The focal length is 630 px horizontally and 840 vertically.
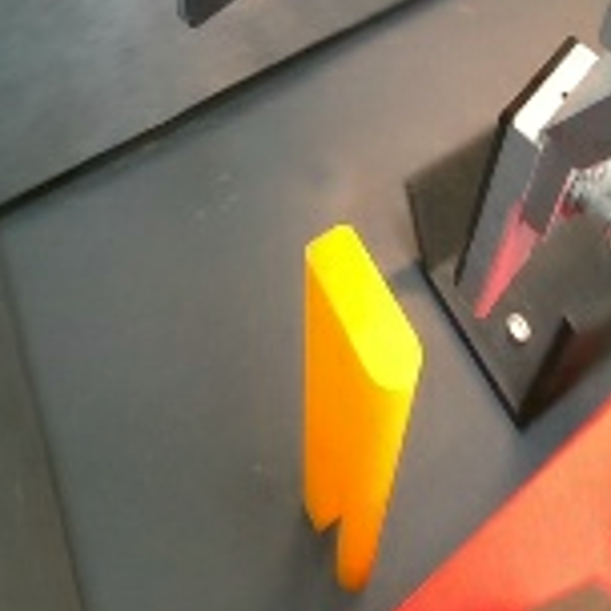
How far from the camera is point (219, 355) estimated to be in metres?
0.33

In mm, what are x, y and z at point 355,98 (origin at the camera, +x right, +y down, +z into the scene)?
(33, -102, 406)

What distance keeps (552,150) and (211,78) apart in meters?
0.32

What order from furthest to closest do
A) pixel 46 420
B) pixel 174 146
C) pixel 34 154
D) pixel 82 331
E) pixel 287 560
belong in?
pixel 174 146, pixel 34 154, pixel 82 331, pixel 46 420, pixel 287 560

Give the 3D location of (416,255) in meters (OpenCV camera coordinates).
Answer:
(0.062, -0.022, 0.357)

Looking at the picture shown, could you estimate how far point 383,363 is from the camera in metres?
0.16

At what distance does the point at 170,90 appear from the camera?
37.9 centimetres

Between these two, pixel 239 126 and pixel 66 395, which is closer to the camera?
pixel 66 395

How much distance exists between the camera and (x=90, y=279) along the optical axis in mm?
346

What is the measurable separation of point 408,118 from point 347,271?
0.822ft

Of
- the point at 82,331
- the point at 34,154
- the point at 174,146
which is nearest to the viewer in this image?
the point at 82,331

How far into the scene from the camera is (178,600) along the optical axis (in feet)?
0.92

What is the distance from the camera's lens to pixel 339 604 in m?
0.28

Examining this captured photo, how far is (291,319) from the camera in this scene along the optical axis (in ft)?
1.11

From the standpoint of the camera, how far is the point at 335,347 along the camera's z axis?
6.92 inches

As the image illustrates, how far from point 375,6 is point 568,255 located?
18.0cm

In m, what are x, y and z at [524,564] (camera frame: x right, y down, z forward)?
(0.081, 0.072, 0.240)

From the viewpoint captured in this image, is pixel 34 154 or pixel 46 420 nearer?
pixel 46 420

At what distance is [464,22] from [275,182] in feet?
0.57

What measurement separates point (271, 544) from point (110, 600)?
0.07m

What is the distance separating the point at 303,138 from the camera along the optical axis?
39.1 cm

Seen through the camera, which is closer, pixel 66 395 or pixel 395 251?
pixel 66 395

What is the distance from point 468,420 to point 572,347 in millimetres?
67
